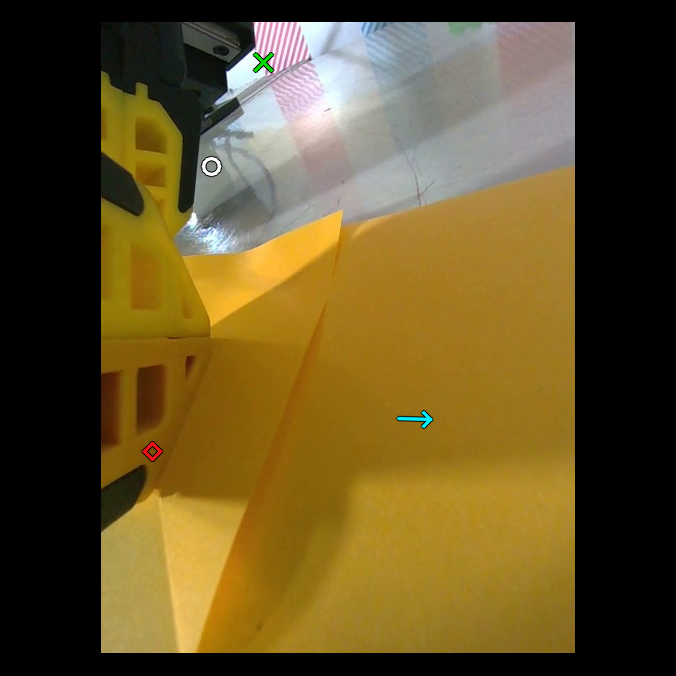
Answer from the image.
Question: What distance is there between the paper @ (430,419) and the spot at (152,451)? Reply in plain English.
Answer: 1.8 inches or so.

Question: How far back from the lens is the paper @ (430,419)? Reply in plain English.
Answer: The depth is 2.2 inches.

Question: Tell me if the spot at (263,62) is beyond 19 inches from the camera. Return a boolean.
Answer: true

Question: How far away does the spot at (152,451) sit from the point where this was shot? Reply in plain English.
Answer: About 2.6 inches from the camera.

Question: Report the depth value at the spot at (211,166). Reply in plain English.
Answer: Approximately 10.0 inches.

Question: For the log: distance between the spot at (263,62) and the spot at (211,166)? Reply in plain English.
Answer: Straight line: 20.6 inches.

